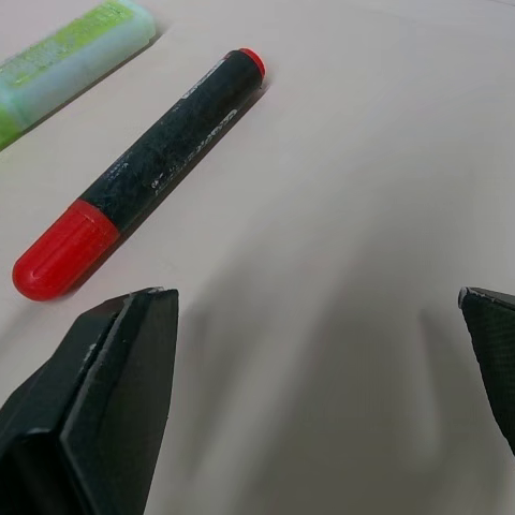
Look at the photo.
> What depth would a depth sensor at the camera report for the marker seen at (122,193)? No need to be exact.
13 centimetres
